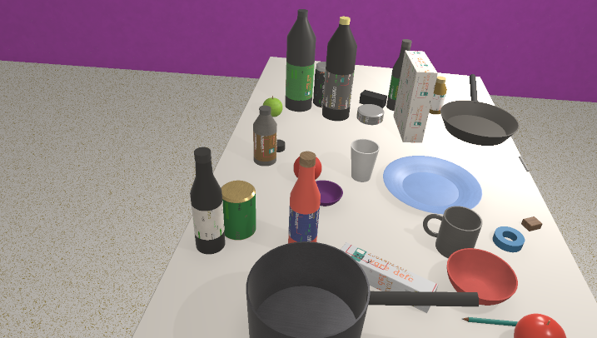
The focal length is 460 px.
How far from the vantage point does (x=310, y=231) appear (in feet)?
3.003

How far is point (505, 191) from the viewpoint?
3.826 feet

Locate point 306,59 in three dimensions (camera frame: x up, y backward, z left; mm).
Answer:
(332, -1382, -26)

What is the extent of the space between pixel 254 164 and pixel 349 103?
1.294ft

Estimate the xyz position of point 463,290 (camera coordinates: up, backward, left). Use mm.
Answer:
(-224, -830, -303)

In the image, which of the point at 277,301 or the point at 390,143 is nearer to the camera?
the point at 277,301

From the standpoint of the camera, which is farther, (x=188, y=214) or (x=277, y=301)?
(x=188, y=214)

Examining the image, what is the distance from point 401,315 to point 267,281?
0.834 feet

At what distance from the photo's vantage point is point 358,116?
1.437m

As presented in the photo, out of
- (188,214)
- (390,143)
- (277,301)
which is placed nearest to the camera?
(277,301)

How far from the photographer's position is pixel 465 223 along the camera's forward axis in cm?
98.6

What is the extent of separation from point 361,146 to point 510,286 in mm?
490

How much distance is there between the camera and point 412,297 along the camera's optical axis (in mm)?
714

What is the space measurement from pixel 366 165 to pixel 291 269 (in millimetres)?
393

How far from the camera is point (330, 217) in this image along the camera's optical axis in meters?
1.056

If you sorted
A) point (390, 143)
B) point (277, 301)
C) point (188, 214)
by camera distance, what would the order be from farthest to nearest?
1. point (188, 214)
2. point (390, 143)
3. point (277, 301)

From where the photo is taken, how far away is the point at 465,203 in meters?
1.098

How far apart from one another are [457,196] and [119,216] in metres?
1.890

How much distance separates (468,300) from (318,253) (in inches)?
10.53

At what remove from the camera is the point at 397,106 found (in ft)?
4.685

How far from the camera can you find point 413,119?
4.282 ft

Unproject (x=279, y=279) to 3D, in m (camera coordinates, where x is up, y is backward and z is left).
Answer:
(-0.204, -0.853, 0.035)
